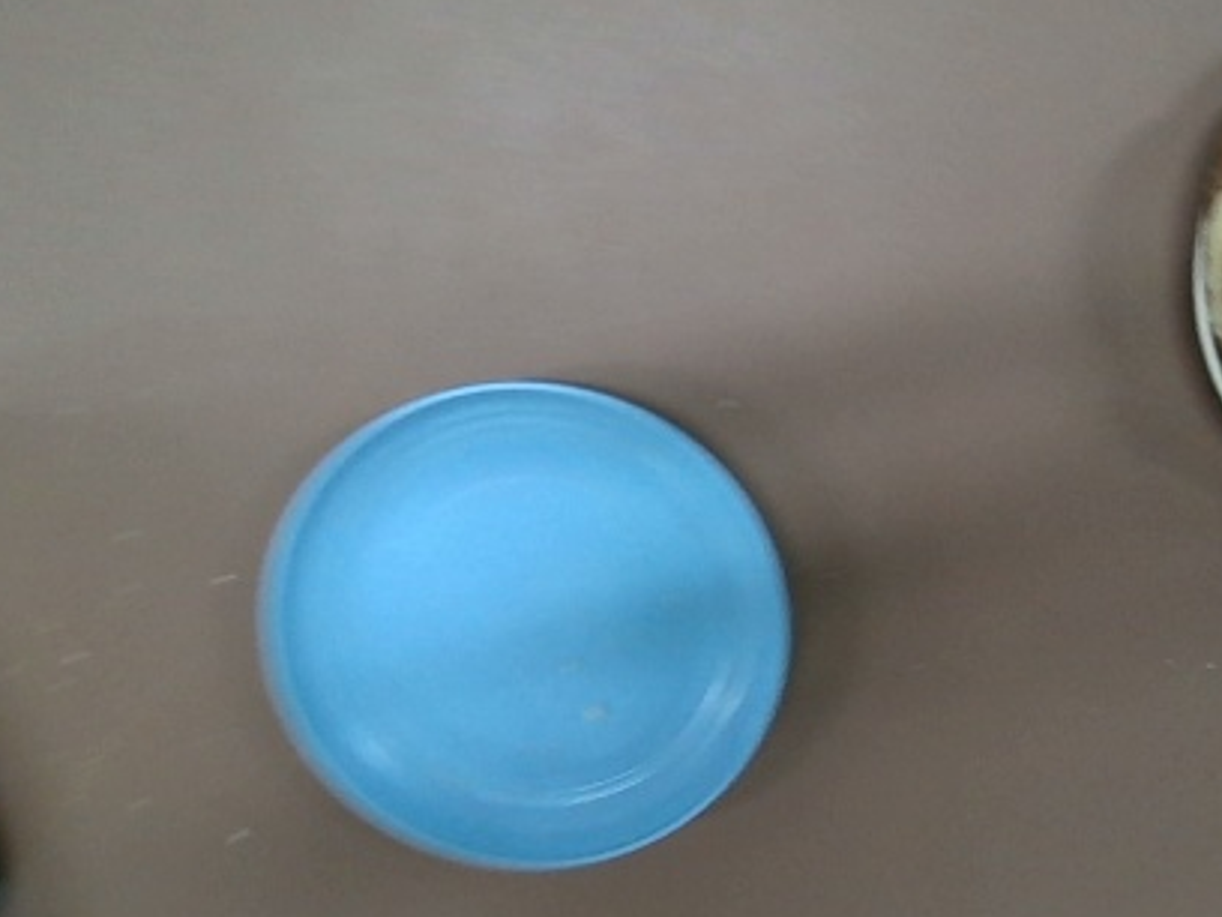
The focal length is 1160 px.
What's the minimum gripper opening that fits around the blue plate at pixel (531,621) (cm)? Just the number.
20.3
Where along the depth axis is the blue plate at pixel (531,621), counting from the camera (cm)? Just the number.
46.6
